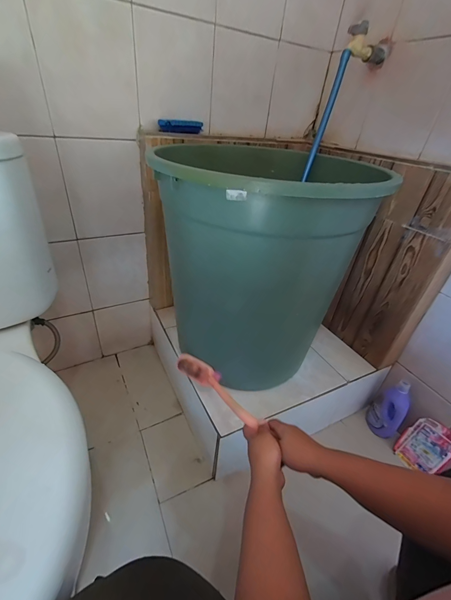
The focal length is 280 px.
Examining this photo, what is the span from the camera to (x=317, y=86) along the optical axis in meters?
0.869

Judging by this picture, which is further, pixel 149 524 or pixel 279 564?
pixel 149 524

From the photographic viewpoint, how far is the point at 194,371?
67.5 cm

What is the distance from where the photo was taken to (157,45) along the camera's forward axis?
2.045ft

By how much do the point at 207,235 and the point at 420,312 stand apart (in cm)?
58.9

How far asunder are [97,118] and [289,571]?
0.877m

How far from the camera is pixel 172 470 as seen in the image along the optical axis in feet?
2.356

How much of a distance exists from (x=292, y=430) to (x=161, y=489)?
442 millimetres

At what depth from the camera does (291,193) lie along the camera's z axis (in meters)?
0.384

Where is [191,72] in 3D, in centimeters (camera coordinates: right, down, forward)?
(-8.6, -56.6, 69.3)

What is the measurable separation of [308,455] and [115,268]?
0.733 meters

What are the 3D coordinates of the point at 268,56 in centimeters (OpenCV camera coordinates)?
(11.5, -66.4, 76.4)

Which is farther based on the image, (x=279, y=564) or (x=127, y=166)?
(x=127, y=166)

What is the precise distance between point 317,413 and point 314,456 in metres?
0.500

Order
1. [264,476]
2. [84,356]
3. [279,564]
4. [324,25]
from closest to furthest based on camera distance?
[279,564] → [264,476] → [324,25] → [84,356]

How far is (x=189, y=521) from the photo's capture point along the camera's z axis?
63.3 centimetres

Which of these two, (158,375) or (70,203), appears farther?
(158,375)

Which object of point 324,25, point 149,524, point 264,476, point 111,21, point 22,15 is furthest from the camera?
point 324,25

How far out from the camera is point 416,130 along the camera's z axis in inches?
27.75

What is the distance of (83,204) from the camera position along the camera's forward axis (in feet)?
2.395

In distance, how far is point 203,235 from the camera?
0.491m

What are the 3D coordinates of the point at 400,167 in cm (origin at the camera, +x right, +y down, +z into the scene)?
(40.7, -30.9, 65.9)

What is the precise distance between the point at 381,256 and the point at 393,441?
0.552m
